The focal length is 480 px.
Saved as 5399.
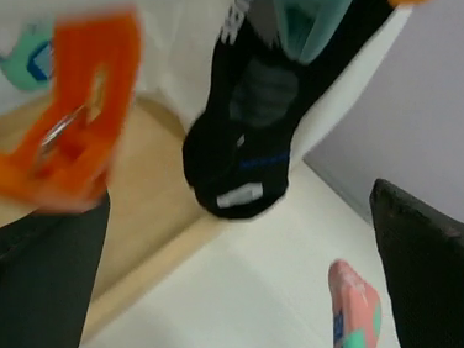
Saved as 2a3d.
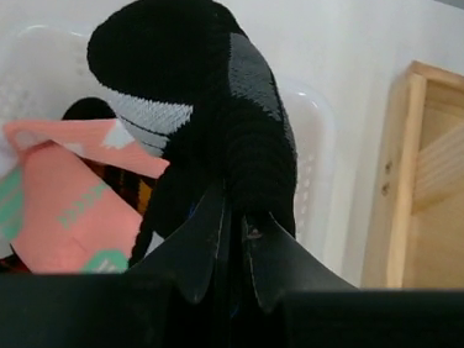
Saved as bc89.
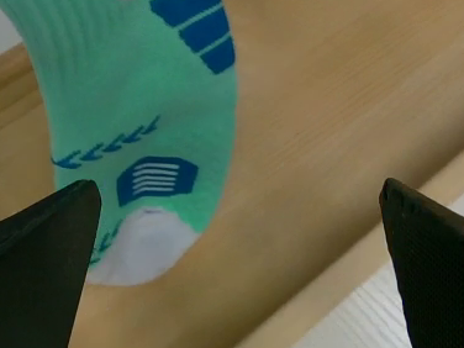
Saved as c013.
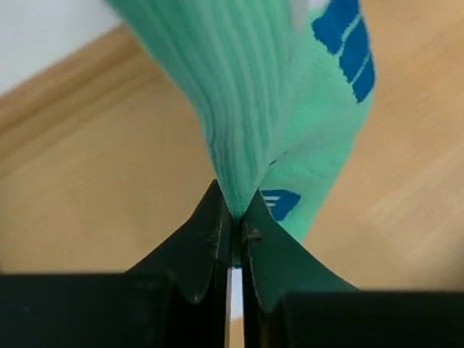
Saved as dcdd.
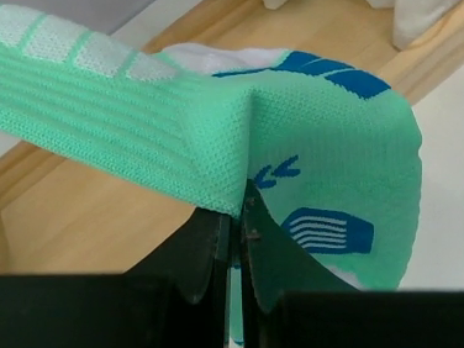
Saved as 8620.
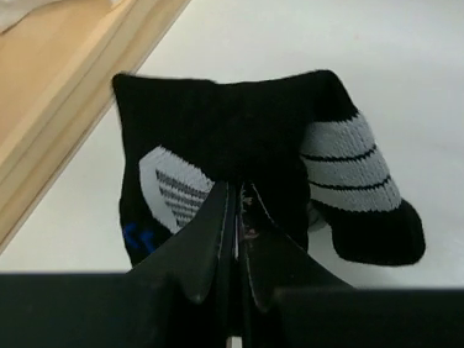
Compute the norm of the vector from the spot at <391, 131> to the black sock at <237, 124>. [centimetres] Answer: 20.6
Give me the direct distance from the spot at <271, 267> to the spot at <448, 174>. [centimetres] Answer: 23.3
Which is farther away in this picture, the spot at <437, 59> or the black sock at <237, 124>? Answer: spot at <437, 59>
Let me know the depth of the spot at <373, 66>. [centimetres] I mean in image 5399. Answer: 42.4
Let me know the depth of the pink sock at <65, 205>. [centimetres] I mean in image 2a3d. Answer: 37.6
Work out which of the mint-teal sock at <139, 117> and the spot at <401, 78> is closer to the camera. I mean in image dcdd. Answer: mint-teal sock at <139, 117>
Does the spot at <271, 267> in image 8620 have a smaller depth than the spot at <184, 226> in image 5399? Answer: yes
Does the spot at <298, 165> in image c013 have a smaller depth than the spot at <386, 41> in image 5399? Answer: yes
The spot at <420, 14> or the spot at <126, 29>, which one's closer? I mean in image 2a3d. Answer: spot at <126, 29>
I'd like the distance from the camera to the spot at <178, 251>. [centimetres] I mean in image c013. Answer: 9.3
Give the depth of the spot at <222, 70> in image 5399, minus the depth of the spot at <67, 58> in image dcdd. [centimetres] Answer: 18.0
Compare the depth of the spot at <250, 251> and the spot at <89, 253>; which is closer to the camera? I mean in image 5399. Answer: spot at <89, 253>
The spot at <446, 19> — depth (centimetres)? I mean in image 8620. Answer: 32.7
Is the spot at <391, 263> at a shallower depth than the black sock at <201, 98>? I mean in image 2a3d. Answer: no
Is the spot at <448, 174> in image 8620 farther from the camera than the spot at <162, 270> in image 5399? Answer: no
